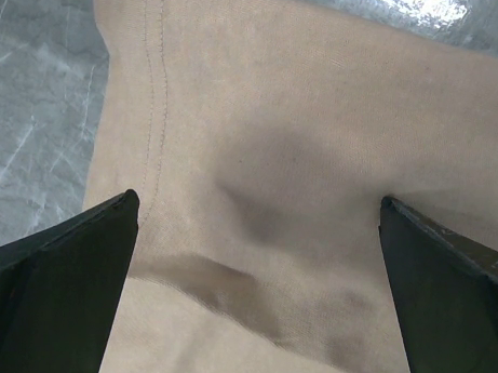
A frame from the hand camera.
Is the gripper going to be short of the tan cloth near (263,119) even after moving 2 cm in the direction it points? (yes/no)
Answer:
Yes.
